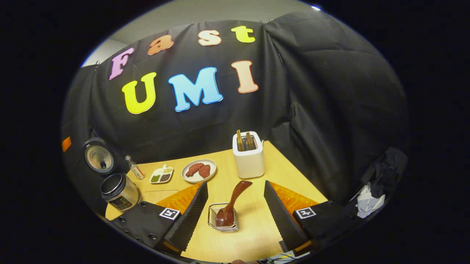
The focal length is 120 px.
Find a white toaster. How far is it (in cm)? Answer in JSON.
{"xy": [249, 154], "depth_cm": 45.7}
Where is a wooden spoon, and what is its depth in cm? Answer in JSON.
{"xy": [231, 205], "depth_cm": 26.6}
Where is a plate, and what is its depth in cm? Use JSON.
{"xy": [188, 179], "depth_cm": 55.2}
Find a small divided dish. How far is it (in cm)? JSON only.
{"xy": [161, 175], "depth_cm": 59.1}
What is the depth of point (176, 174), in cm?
61.9
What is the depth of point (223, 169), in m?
0.617
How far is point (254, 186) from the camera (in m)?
0.453
